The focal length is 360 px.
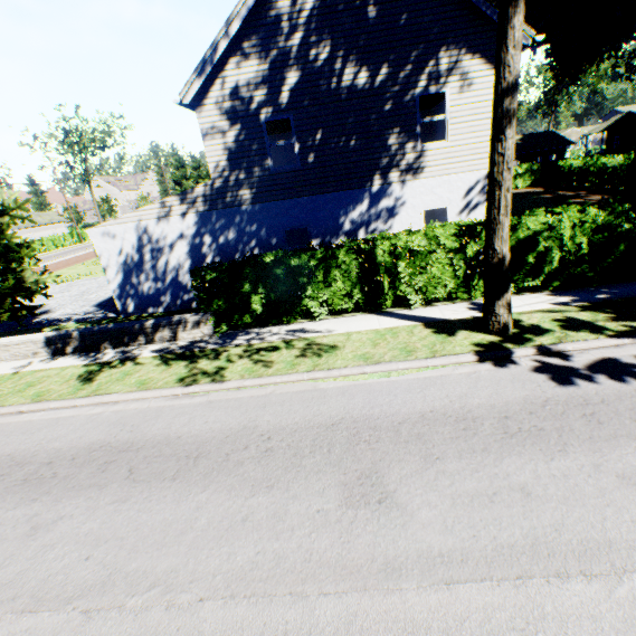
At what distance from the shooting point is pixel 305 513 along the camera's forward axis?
4664 mm

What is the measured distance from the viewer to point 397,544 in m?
4.06

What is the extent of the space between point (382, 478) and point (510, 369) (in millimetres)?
3773

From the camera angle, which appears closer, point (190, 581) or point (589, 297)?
point (190, 581)

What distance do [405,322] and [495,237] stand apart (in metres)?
3.19

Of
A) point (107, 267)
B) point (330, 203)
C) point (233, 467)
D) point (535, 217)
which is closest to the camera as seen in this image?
point (233, 467)

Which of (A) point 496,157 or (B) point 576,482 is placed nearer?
(B) point 576,482

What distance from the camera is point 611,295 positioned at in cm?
922

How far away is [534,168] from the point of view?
36.6 meters

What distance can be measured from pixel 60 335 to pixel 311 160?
9.66 meters

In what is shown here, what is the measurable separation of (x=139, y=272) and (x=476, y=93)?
43.6 feet

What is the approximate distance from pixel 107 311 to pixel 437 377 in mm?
14614

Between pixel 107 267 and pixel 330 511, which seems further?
pixel 107 267

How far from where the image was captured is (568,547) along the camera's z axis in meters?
3.72

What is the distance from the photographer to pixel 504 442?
5.24 m

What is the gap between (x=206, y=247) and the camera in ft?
44.4

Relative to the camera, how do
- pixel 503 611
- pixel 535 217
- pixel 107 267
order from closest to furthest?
pixel 503 611
pixel 535 217
pixel 107 267

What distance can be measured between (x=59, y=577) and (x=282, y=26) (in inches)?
541

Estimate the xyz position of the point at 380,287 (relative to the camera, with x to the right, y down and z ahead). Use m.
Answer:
(1.88, -0.88, 10.59)

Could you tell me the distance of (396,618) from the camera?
133 inches

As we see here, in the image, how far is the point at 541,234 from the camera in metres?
9.55

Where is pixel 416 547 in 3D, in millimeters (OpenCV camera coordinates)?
(1128, 2622, 4002)

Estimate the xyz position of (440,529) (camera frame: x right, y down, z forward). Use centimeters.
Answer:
(146, 251, 415)
